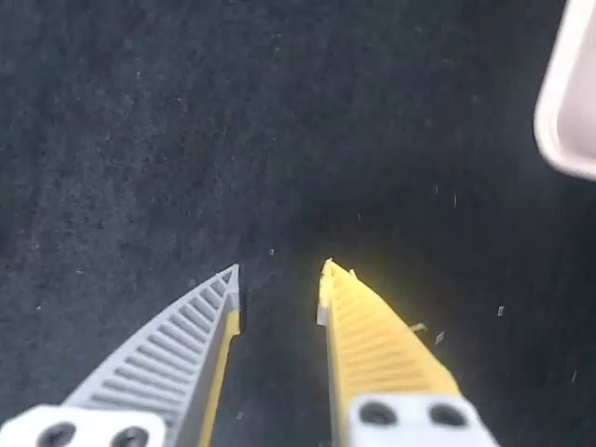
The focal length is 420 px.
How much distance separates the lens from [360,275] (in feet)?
0.534

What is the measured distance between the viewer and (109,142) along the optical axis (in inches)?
5.81

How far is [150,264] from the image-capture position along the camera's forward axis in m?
0.156

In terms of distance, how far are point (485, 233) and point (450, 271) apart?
0.065 ft

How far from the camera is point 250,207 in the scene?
155 millimetres

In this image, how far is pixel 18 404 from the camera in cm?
16.4

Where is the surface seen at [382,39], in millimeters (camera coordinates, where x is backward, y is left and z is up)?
(-147, -33, 61)

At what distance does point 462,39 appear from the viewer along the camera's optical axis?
0.148 metres

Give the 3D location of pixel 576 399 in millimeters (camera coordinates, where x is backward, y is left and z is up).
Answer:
(-179, -123, -77)

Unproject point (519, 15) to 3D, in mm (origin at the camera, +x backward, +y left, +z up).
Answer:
(-148, -81, 71)

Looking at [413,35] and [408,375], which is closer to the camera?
[408,375]

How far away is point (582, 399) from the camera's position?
179 mm

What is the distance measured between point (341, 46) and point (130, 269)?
10.9 centimetres

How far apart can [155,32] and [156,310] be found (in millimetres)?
99

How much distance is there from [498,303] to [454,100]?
0.081m

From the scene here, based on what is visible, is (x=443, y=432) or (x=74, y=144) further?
(x=74, y=144)

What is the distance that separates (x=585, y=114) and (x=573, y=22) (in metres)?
0.032

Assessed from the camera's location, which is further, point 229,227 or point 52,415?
point 229,227

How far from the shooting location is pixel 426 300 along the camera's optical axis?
0.546 feet

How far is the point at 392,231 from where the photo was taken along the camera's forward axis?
16.1 centimetres
